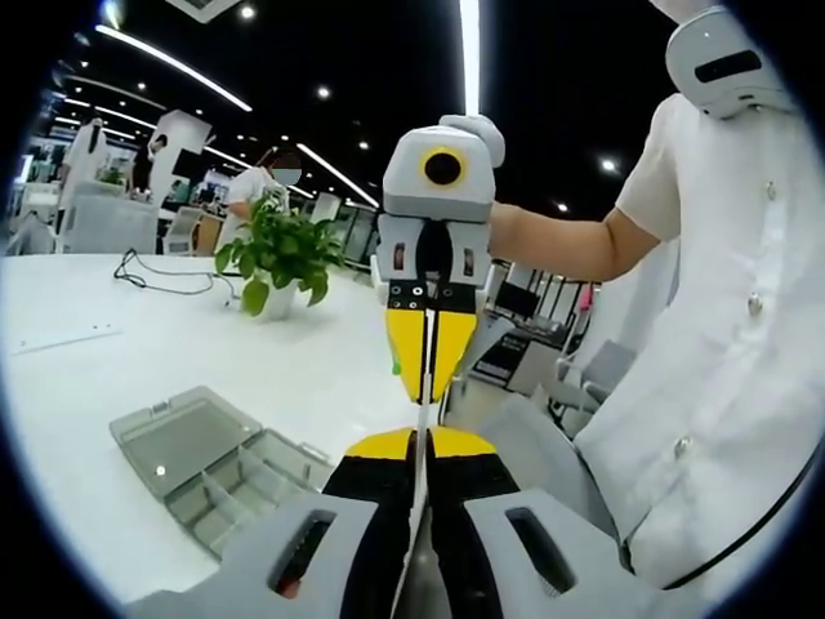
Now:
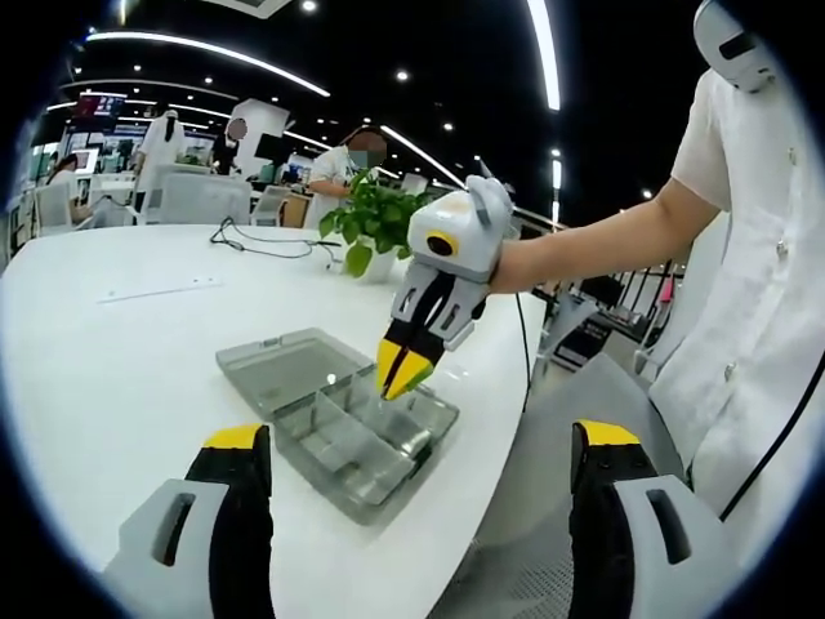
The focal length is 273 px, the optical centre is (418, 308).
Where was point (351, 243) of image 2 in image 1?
[248, 278]
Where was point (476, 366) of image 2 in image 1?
[381, 410]
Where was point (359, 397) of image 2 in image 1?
[250, 469]
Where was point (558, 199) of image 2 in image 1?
hidden
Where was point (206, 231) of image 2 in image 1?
[111, 263]
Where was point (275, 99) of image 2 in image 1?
[199, 112]
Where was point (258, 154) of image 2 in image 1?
[176, 171]
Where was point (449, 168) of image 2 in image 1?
[362, 187]
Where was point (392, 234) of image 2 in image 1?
[290, 267]
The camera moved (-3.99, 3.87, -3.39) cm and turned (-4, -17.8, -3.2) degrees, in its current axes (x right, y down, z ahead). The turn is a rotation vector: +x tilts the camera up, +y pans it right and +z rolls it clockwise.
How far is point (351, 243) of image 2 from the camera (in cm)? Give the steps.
In image 1: (248, 278)
Lens distortion: too large to triangulate
Depth: about 70.4 cm
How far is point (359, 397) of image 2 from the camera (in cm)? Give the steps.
In image 1: (250, 469)
Lens distortion: too large to triangulate
Depth: about 30.1 cm
